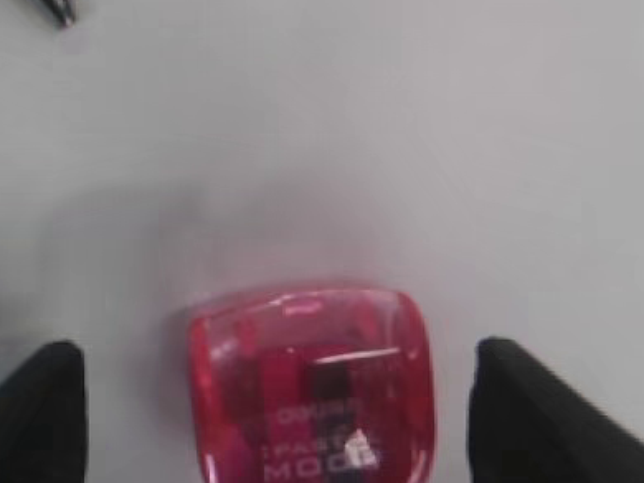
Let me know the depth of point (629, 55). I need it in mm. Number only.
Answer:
130
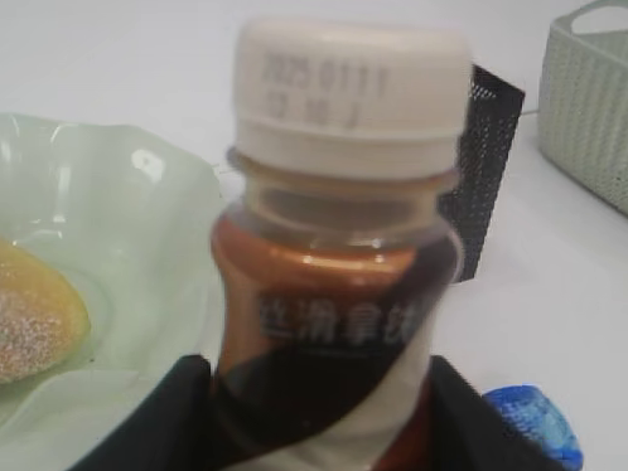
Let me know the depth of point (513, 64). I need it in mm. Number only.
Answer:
586
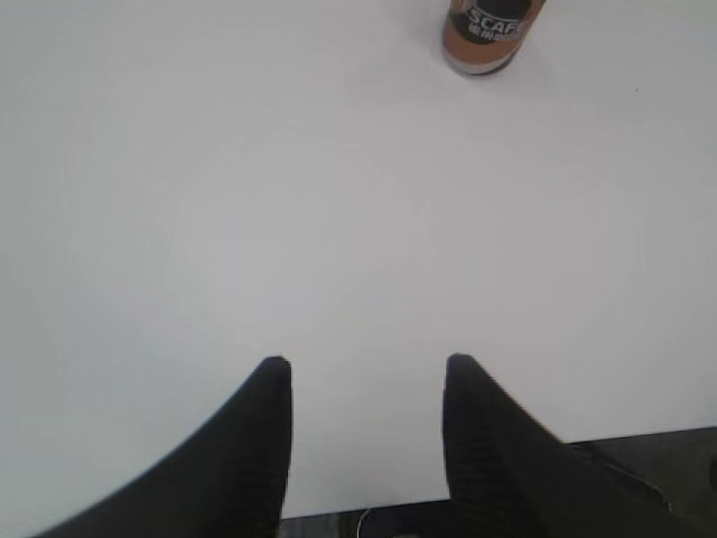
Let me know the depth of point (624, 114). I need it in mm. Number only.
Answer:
414
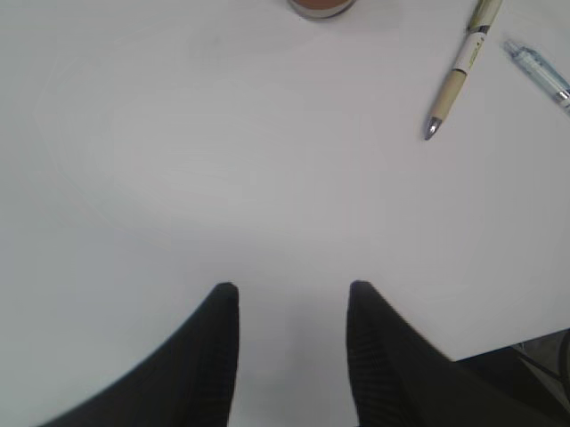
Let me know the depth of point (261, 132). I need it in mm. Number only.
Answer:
311
